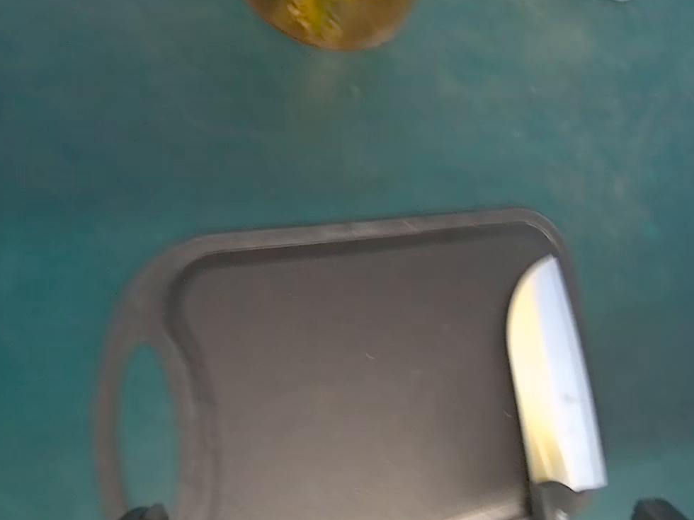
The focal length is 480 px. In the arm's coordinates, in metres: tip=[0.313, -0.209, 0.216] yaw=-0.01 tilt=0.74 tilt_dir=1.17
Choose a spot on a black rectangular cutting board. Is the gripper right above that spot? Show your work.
Black rectangular cutting board: at (323, 336)
Spot straight below the gripper: (292, 395)
Error right in the picture: about 0.018 m
Error up in the picture: about 0.032 m
Picture right, in the arm's axes = (cos(yaw), sin(yaw)) = (cos(-0.01), sin(-0.01)) = (1.000, -0.010)
Picture up, in the arm's axes = (-sin(yaw), cos(yaw)) = (0.010, 1.000)
Move = error right * picture right + error up * picture up = 0.018 * (1.000, -0.010) + 0.032 * (0.010, 1.000) = (0.018, 0.032) m
Target = tip + move = (0.313, -0.209) + (0.018, 0.032) = (0.331, -0.177) m
Distance to move = sqrt(0.018^2 + 0.032^2) = 0.037 m
Lined up (within 0.02 m)? 0.037 >= 0.02, so no
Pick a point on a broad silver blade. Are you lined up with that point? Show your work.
Broad silver blade: at (560, 430)
Spot straight below the gripper: (292, 395)
Error right in the picture: about 0.184 m
Error up in the picture: about -0.029 m
Picture right, in the arm's axes = (cos(yaw), sin(yaw)) = (cos(-0.01), sin(-0.01)) = (1.000, -0.010)
Picture up, in the arm's axes = (-sin(yaw), cos(yaw)) = (0.010, 1.000)
Move = error right * picture right + error up * picture up = 0.184 * (1.000, -0.010) + (-0.029) * (0.010, 1.000) = (0.184, -0.031) m
Target = tip + move = (0.313, -0.209) + (0.184, -0.031) = (0.497, -0.240) m
Distance to move = sqrt(0.184^2 + (-0.031)^2) = 0.187 m
Lined up (within 0.02 m)? 0.187 >= 0.02, so no
